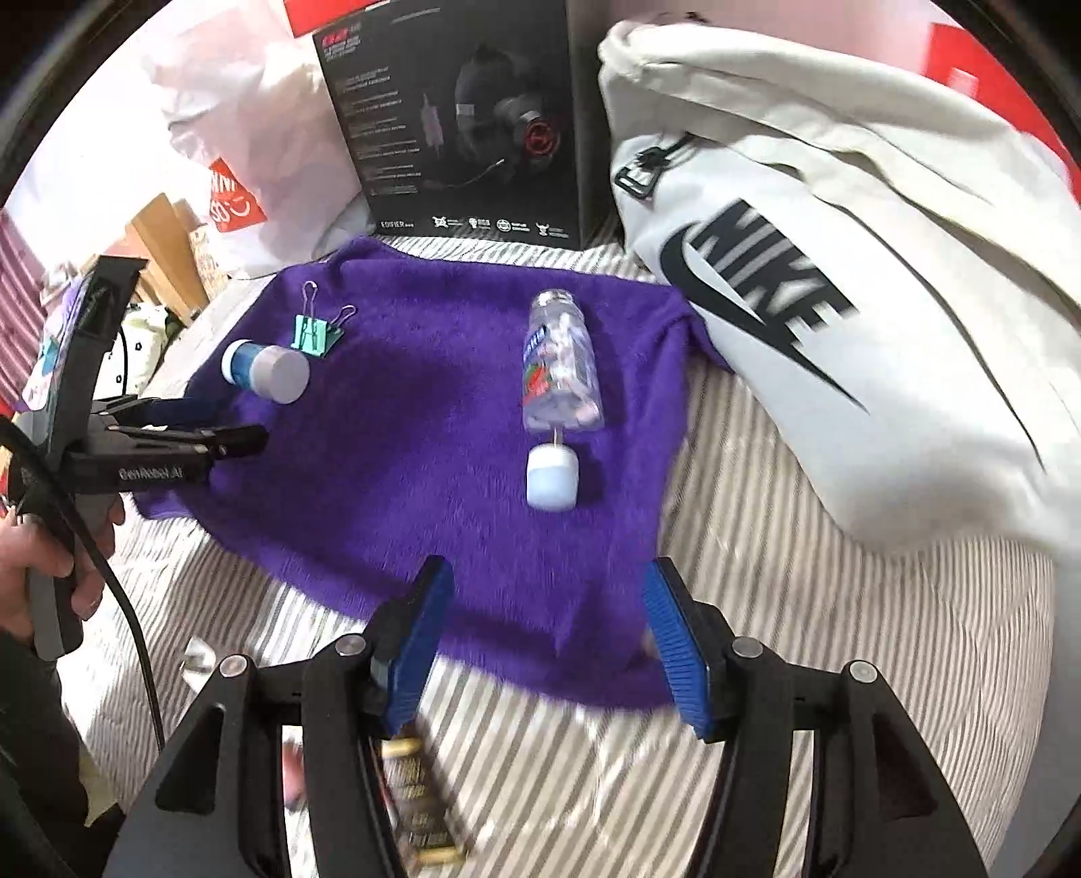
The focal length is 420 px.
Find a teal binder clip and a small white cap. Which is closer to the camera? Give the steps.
Teal binder clip: at (315, 333), depth ≈ 25.5 cm
Small white cap: at (552, 477), depth ≈ 17.9 cm
Compare the depths: 17.9 < 25.5
Answer: small white cap
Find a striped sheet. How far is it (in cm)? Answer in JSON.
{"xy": [856, 608], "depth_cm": 15.6}
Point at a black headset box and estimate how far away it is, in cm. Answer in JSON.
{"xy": [467, 129], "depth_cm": 22.6}
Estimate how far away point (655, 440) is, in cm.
17.2
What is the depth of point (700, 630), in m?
0.081
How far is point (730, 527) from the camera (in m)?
0.185
